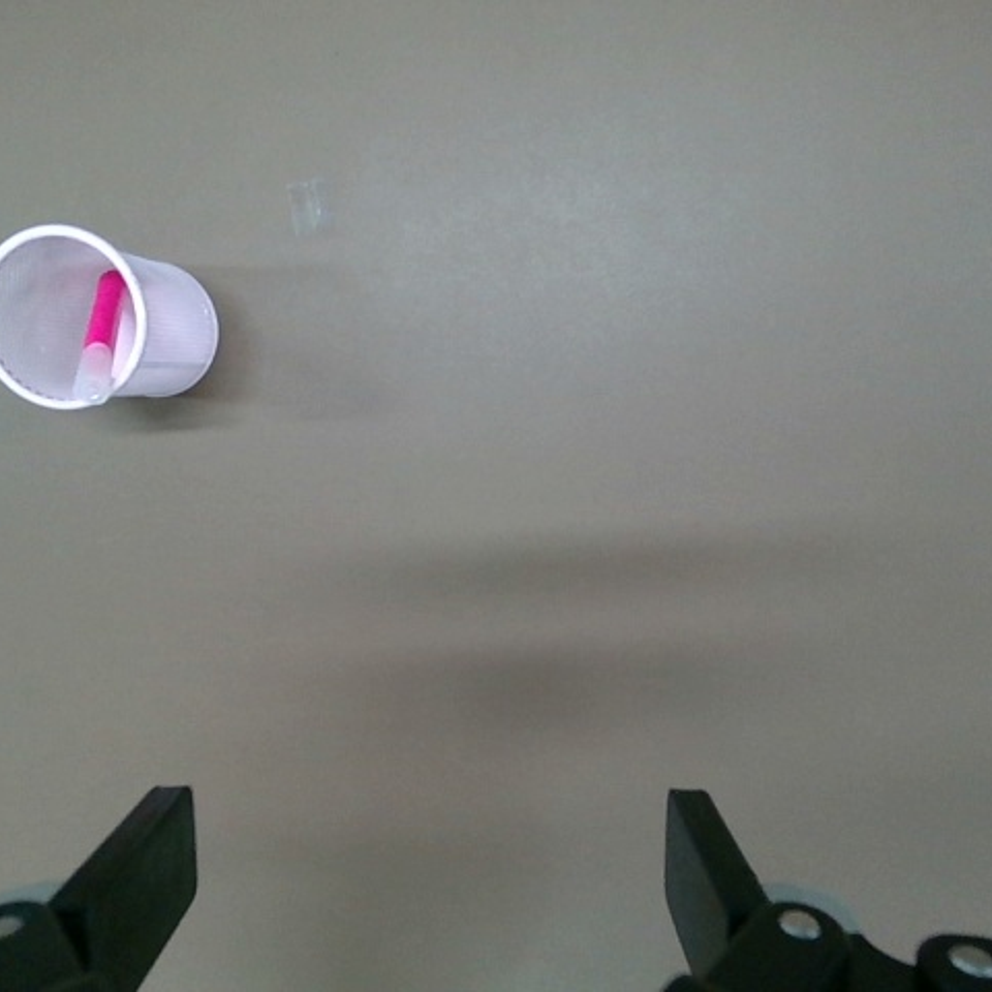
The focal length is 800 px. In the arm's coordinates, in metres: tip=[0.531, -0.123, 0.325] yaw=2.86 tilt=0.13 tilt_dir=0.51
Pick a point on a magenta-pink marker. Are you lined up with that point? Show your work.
Magenta-pink marker: at (94, 381)
Going straight down, the gripper lands at: (515, 510)
Error right in the image: about -0.198 m
Error up in the image: about 0.084 m
Image right, in the arm's axes = (cos(yaw), sin(yaw)) = (cos(2.86), sin(2.86)) = (-0.961, 0.278)
Image up, in the arm's axes = (-sin(yaw), cos(yaw)) = (-0.278, -0.961)
Move = error right * image right + error up * image up = -0.198 * (-0.961, 0.278) + 0.084 * (-0.278, -0.961) = (0.167, -0.136) m
New position = tip + move = (0.531, -0.123) + (0.167, -0.136) = (0.698, -0.259) m
Distance to move = sqrt(0.167^2 + (-0.136)^2) = 0.215 m
Lined up (within 0.02 m)? 0.215 >= 0.02, so no
